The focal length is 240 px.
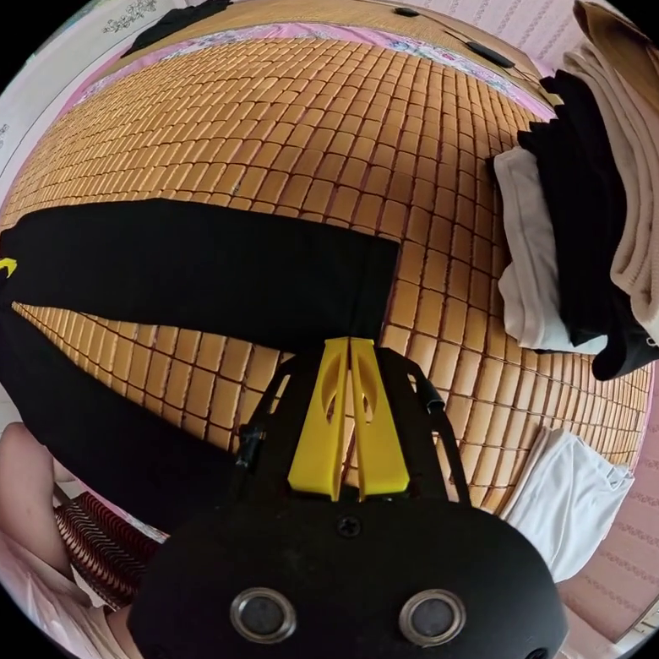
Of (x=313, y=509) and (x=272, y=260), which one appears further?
(x=272, y=260)

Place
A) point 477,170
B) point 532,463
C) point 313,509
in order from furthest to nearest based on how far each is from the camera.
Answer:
1. point 477,170
2. point 532,463
3. point 313,509

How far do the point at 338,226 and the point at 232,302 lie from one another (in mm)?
121

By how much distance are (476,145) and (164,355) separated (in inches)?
18.52

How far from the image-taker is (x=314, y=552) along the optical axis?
3.7cm

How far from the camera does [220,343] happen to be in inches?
7.99

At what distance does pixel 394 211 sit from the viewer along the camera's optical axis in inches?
8.78

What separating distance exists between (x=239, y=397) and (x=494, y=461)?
264 mm

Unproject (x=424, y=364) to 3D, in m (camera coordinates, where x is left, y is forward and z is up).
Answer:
(-0.085, 0.200, -0.031)

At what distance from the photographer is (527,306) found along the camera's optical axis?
0.561 ft

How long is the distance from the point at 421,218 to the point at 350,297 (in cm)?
11.9

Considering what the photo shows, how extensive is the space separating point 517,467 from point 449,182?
1.119ft

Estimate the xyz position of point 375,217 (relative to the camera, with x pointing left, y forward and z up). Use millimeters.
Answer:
(-45, 222, 113)

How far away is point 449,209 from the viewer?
22.4 cm

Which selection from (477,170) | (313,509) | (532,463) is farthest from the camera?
(477,170)

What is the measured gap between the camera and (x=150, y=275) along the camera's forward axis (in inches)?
8.23

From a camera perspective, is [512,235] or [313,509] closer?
[313,509]

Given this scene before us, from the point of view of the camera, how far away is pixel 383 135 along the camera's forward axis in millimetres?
240

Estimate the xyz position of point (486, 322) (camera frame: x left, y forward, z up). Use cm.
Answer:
(-15.7, 20.6, 0.9)

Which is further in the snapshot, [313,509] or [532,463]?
[532,463]

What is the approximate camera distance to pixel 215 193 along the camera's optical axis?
0.737 feet

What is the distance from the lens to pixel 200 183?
0.227 meters

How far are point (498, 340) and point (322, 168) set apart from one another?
26.4 centimetres
